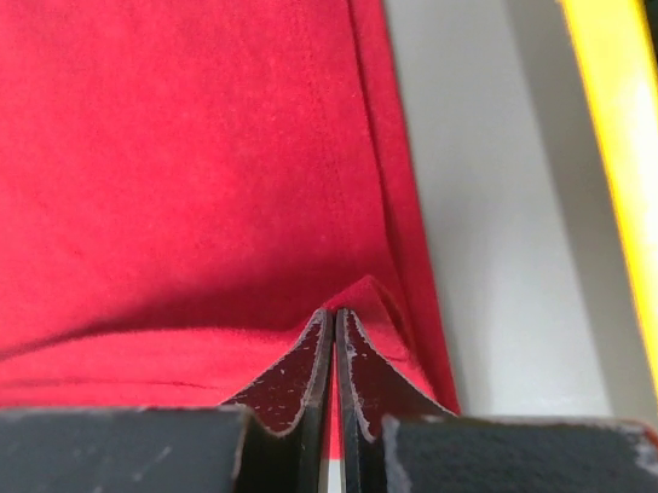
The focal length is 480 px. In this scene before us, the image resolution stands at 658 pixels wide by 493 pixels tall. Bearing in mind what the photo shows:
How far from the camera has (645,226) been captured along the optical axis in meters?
0.096

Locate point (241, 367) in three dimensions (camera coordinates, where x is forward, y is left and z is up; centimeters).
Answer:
(20.5, 3.8, -5.3)

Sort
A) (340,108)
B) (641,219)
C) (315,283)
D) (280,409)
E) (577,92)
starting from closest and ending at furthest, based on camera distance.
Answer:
(280,409) < (641,219) < (577,92) < (340,108) < (315,283)

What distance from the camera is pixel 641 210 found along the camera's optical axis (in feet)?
0.312

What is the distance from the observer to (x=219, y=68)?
7.55 inches

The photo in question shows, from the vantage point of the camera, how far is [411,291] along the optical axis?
18.7 cm

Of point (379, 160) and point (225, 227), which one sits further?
point (225, 227)

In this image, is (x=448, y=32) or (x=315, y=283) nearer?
(x=448, y=32)

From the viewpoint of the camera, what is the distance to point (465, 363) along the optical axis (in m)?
0.191

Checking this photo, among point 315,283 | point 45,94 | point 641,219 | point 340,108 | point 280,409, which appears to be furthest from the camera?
point 45,94

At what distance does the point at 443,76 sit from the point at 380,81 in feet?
0.073

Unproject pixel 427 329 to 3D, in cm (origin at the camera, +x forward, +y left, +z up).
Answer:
(18.9, -4.0, -3.3)

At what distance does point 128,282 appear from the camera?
244 millimetres

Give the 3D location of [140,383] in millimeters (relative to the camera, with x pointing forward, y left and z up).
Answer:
(223, 88, -64)

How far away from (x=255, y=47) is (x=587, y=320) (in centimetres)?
16.1

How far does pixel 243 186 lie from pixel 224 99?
0.118ft

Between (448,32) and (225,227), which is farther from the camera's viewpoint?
(225,227)

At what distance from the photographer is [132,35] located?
0.664 feet

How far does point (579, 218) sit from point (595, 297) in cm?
3.0

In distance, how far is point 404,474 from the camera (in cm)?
3.1

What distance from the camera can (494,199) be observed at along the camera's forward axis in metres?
0.168

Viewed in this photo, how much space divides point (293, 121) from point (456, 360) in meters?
0.117

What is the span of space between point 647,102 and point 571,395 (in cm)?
12.9
